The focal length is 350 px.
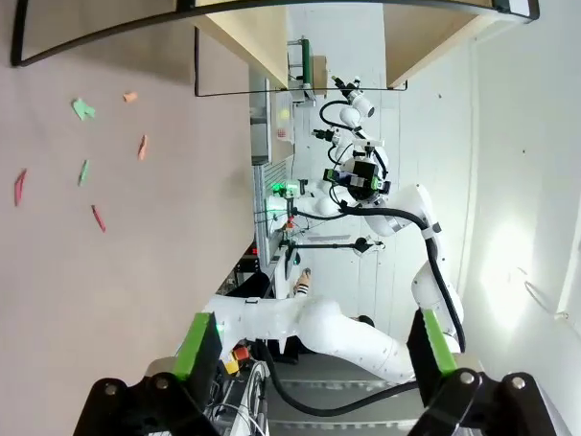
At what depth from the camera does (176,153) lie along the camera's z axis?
0.53m

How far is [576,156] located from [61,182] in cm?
286.8

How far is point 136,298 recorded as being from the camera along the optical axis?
403mm

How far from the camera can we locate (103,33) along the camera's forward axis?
185mm

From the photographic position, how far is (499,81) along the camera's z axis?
300.3cm

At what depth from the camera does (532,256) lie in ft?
8.32

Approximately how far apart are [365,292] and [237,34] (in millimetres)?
4394

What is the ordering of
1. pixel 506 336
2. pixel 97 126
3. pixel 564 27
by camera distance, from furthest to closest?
pixel 506 336 → pixel 564 27 → pixel 97 126

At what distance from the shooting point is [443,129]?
3713 mm

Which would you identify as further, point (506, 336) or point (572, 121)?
point (506, 336)

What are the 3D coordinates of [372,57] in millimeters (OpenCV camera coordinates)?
(942, -1878, 3679)

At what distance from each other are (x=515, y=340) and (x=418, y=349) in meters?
3.53

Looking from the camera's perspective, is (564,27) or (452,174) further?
(452,174)

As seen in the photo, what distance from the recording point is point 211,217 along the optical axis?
0.69 meters

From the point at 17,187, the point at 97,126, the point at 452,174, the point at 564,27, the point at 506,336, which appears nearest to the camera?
the point at 17,187

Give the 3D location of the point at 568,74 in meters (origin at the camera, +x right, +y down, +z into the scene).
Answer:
(2.109, -1.136, 1.873)

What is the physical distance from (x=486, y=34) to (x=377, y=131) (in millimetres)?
1787

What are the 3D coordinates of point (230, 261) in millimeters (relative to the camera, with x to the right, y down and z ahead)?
(-143, 102, 809)

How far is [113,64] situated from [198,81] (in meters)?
0.28

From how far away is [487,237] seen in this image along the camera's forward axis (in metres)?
3.46

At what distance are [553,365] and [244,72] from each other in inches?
118.22

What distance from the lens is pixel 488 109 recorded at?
130.57 inches

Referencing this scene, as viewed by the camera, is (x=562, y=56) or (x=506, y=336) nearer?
(x=562, y=56)
